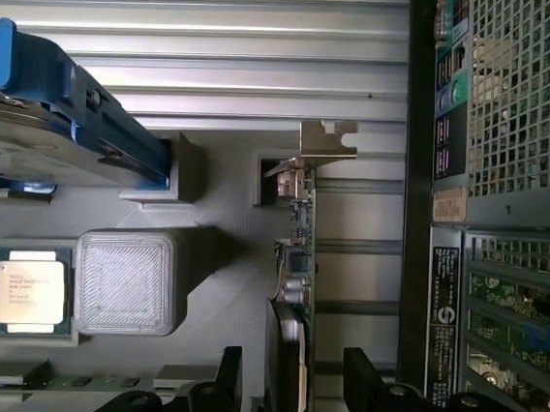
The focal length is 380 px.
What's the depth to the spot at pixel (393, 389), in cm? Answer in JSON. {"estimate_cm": 10.6}
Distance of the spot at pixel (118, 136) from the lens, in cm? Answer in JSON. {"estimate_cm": 14.2}
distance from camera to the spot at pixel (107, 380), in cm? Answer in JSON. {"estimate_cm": 22.5}
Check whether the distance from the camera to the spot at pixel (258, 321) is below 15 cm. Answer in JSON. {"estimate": false}
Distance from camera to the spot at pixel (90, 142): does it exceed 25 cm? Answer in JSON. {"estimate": false}
